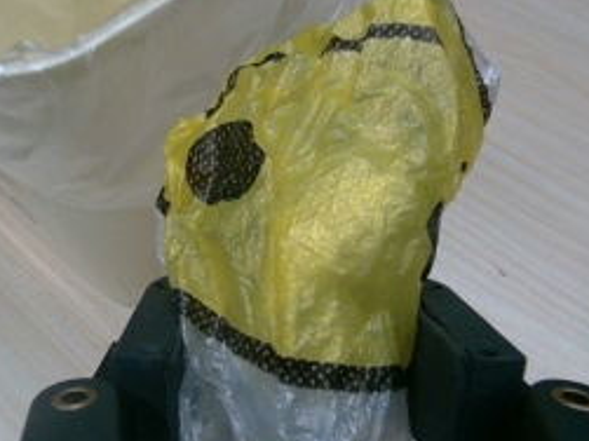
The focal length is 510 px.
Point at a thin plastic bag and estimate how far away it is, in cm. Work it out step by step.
Location: (320, 165)
Edge pixels: (165, 251), (419, 294)
Size in the image = √((419 - 165)² + (294 - 251)²) = 258 px
Physical size ≈ 4.3 cm
Depth = focal length · physical size / size in the image = 510 · 4.3 / 258 = 8.5 cm
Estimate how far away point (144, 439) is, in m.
0.076
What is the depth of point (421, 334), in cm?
8.3
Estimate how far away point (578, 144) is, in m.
0.282
